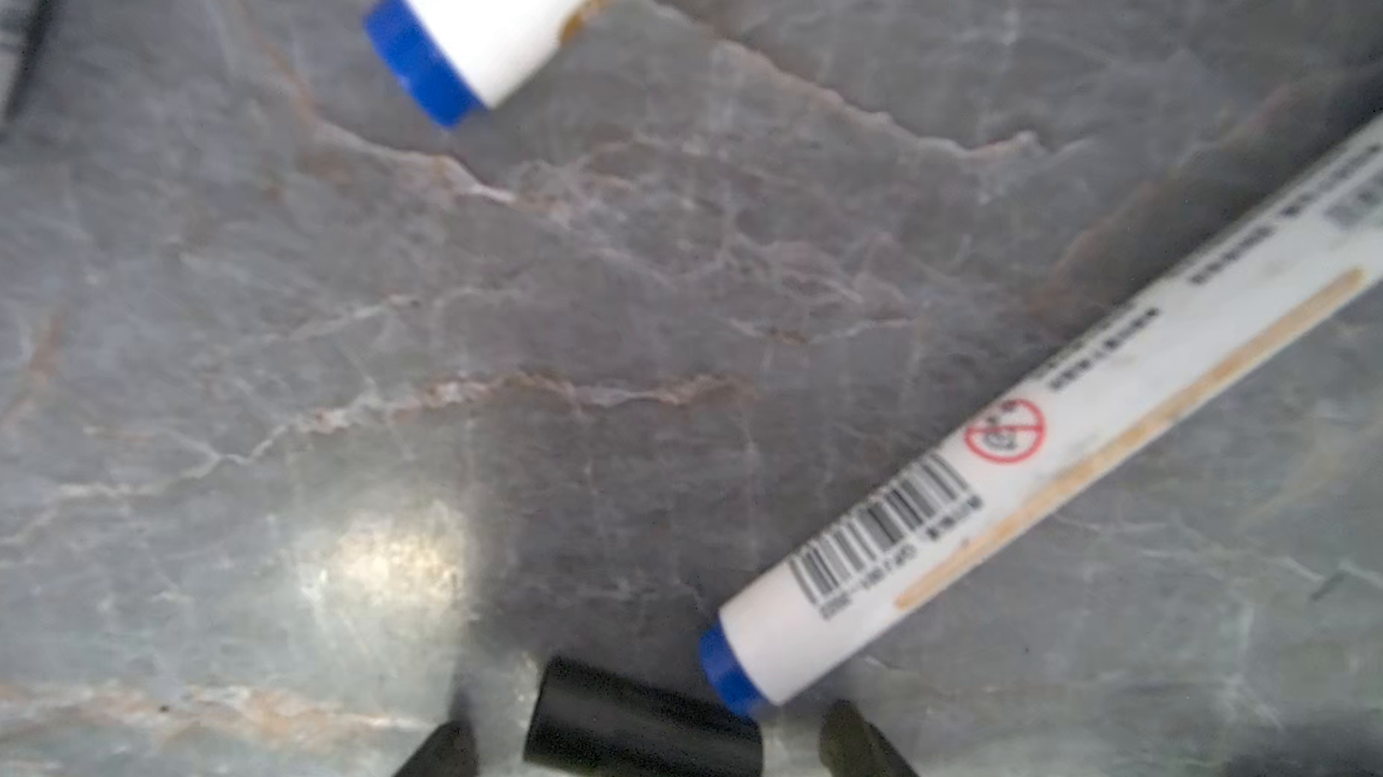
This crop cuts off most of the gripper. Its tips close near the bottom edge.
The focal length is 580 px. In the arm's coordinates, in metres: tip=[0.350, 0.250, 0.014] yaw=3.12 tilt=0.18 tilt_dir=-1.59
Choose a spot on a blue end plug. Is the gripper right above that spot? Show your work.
Blue end plug: pixel (733, 673)
Where the gripper would land: (648, 755)
Offset right in the image ≈ 0.012 m
Offset up in the image ≈ 0.023 m
Image right, in the arm's axes = (cos(yaw), sin(yaw)) = (cos(3.12), sin(3.12)) = (-1.000, 0.022)
Image up, in the arm's axes = (-sin(yaw), cos(yaw)) = (-0.022, -1.000)
Move = offset right · image right + offset up · image up = 0.012 · (-1.000, 0.022) + 0.023 · (-0.022, -1.000) = (-0.013, -0.023) m
Goal = tip + move = (0.350, 0.250) + (-0.013, -0.023) = (0.337, 0.227) m
Length of the move = √((-0.013)² + (-0.023)²) = 0.026 m
Lined up (within 0.02 m)? 0.026 ≥ 0.02, so no
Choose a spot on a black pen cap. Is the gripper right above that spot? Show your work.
Black pen cap: pixel (642, 747)
Where the gripper would land: (648, 755)
Offset right in the image ≈ -0.001 m
Offset up in the image ≈ 0.007 m
Image right, in the arm's axes = (cos(yaw), sin(yaw)) = (cos(3.12), sin(3.12)) = (-1.000, 0.022)
Image up, in the arm's axes = (-sin(yaw), cos(yaw)) = (-0.022, -1.000)
Move = offset right · image right + offset up · image up = -0.001 · (-1.000, 0.022) + 0.007 · (-0.022, -1.000) = (0.001, -0.007) m
Goal = tip + move = (0.350, 0.250) + (0.001, -0.007) = (0.351, 0.243) m
Length of the move = √(0.001² + (-0.007)²) = 0.007 m
Lined up (within 0.02 m)? 0.007 < 0.02, so yes
